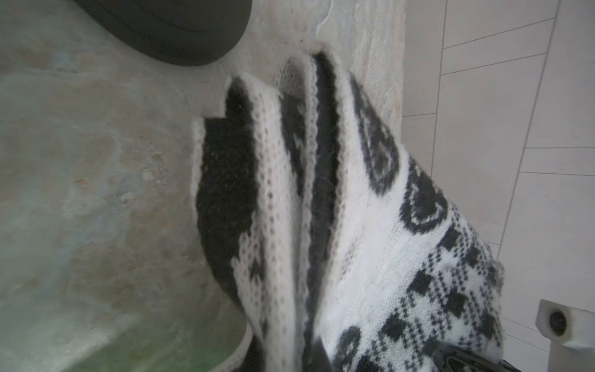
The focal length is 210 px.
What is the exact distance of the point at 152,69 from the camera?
0.122 meters

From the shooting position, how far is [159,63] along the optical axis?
0.407ft

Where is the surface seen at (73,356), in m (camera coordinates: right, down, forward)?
(-0.124, 0.089, 0.117)

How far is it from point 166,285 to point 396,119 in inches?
15.93

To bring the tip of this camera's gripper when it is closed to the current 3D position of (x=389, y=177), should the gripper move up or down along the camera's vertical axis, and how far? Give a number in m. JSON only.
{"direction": "up", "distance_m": 0.056}

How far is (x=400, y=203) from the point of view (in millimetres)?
123

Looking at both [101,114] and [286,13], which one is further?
[286,13]

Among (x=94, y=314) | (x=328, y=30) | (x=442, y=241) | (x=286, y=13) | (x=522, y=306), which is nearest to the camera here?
(x=94, y=314)

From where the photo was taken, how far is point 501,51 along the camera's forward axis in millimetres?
353

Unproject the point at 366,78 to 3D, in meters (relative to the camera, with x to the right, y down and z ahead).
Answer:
(0.101, -0.143, 0.285)

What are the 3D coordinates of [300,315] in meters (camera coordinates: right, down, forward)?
(0.002, 0.035, 0.062)

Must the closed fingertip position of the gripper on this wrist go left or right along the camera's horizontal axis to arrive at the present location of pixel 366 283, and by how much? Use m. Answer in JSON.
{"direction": "right", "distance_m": 0.043}

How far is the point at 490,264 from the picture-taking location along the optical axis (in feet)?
0.669

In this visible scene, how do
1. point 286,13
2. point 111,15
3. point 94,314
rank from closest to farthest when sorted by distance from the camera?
point 111,15, point 94,314, point 286,13

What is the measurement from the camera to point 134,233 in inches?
5.06

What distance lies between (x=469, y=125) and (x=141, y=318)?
1.833 ft

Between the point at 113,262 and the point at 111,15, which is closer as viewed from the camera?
the point at 111,15

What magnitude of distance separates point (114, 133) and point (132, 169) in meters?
0.020

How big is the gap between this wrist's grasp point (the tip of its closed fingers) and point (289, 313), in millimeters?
42

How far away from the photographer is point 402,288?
15.8 centimetres

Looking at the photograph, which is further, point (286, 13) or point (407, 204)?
point (286, 13)

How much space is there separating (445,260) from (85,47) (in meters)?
0.262

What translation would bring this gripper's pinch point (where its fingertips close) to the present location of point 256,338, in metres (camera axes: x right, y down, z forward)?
(-0.010, -0.012, -0.038)

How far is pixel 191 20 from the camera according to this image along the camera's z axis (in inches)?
4.73

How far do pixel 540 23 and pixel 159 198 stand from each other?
55.8 cm

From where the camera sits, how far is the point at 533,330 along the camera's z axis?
1.386 ft
